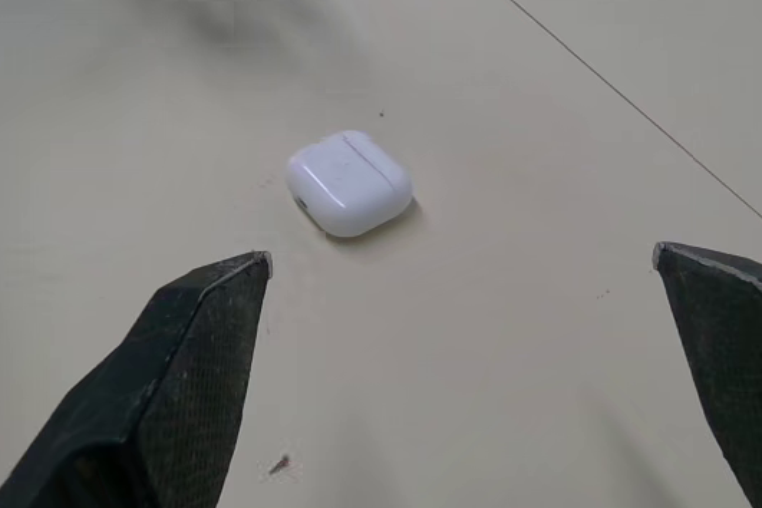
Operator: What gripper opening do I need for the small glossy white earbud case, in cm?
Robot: 4.3
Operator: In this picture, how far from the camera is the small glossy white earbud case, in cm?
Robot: 23.0
